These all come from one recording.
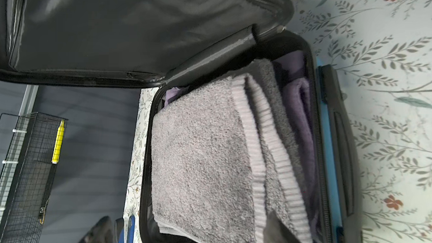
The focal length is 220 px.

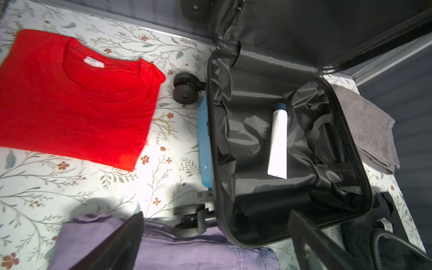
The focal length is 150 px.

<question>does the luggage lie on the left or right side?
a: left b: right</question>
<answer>b</answer>
